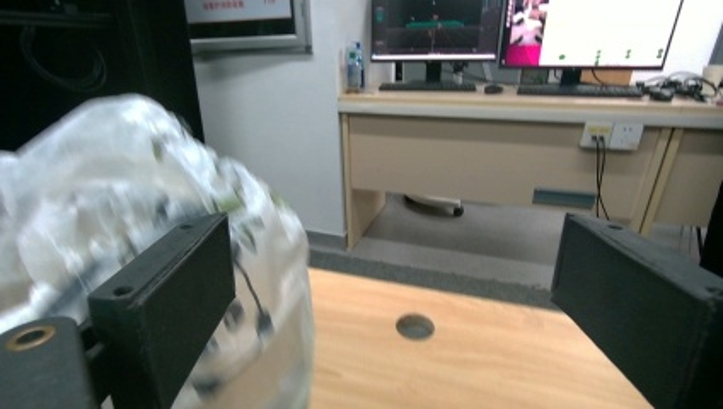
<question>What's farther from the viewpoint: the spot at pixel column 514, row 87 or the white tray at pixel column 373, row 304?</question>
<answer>I don't see a white tray.</answer>
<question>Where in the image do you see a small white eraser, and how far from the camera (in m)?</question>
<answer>The camera can't see the small white eraser from here.</answer>
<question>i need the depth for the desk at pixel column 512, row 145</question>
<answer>Around 1.40 meters.</answer>
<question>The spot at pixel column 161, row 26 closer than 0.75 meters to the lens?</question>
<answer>No.</answer>
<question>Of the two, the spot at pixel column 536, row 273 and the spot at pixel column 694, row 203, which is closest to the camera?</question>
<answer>The spot at pixel column 694, row 203.</answer>
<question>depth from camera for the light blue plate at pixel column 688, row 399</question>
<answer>I don't see any light blue plate in this image.</answer>
